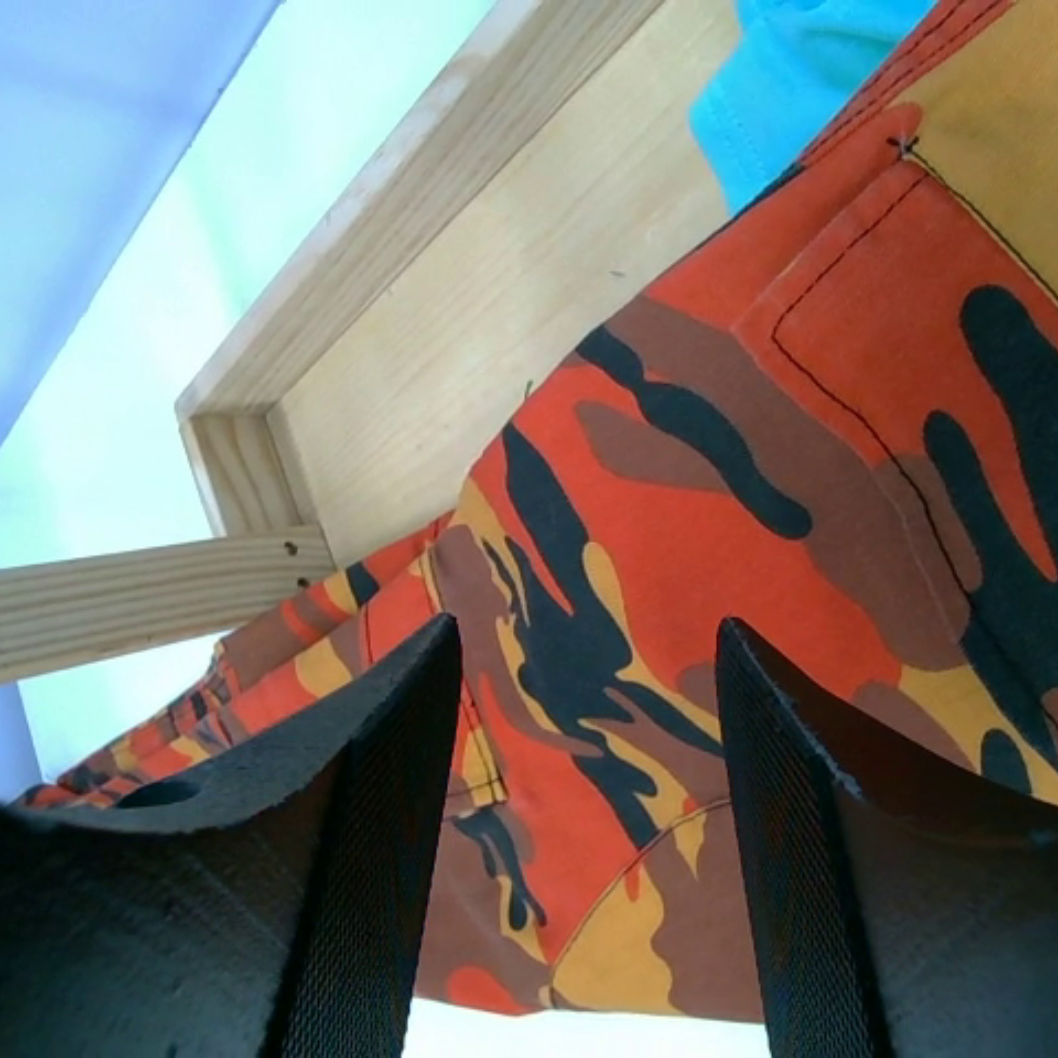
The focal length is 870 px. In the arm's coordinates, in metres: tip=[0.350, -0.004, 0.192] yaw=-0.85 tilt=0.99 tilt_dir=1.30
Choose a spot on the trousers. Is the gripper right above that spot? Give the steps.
Trousers: at (862, 441)
Where the gripper would land: (816, 573)
Error right in the picture ≈ 0.017 m
Error up in the picture ≈ 0.033 m
Picture right, in the arm's axes = (cos(yaw), sin(yaw)) = (cos(-0.85), sin(-0.85)) = (0.660, -0.751)
Picture up, in the arm's axes = (-sin(yaw), cos(yaw)) = (0.751, 0.660)
Move = error right · picture right + error up · picture up = 0.017 · (0.660, -0.751) + 0.033 · (0.751, 0.660) = (0.036, 0.009) m
Target = tip + move = (0.350, -0.004) + (0.036, 0.009) = (0.386, 0.005) m
Length of the move = √(0.036² + 0.009²) = 0.037 m
Lined up (within 0.02 m)? 0.037 ≥ 0.02, so no
